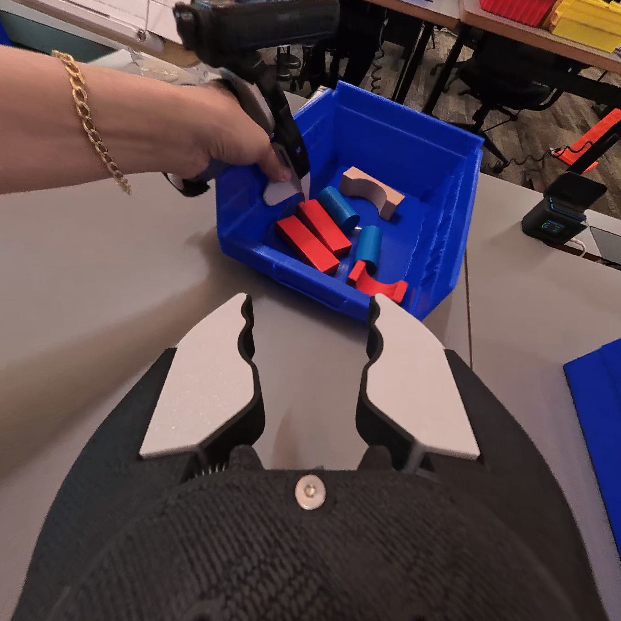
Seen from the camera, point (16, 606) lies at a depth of 14.9 cm.
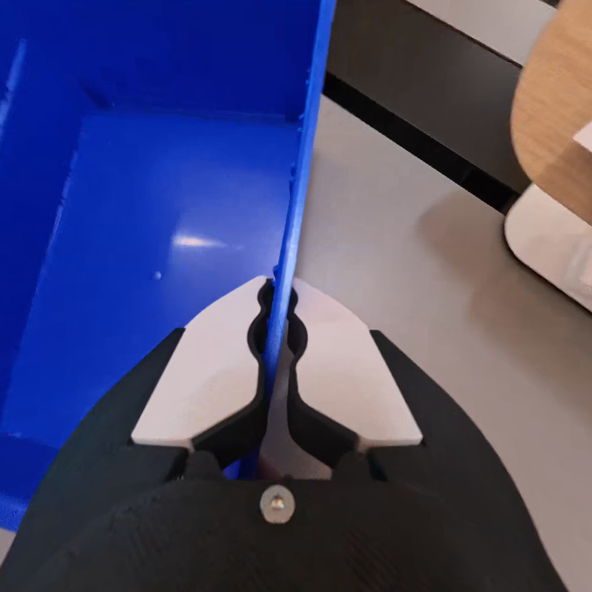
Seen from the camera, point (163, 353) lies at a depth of 8.3 cm.
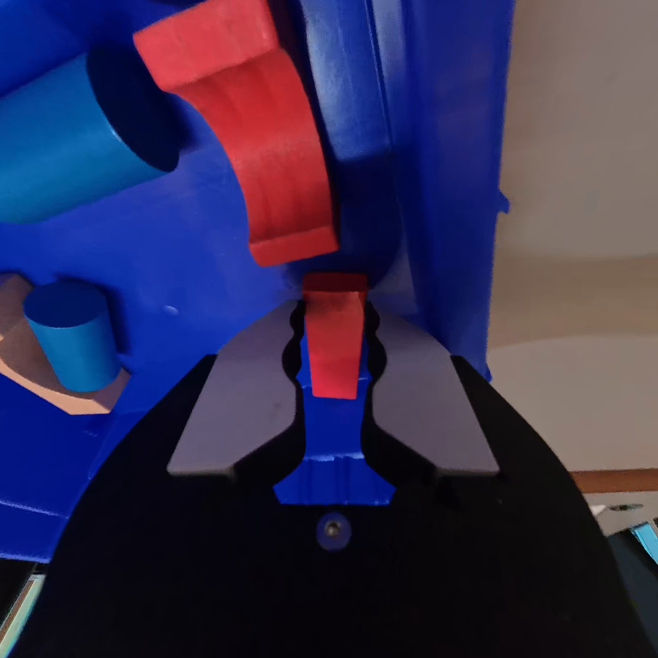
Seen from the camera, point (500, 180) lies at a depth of 10.9 cm.
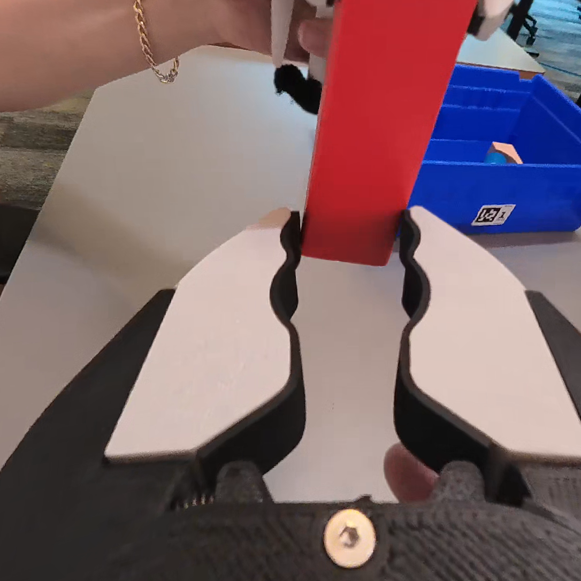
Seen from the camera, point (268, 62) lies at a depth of 64.6 cm.
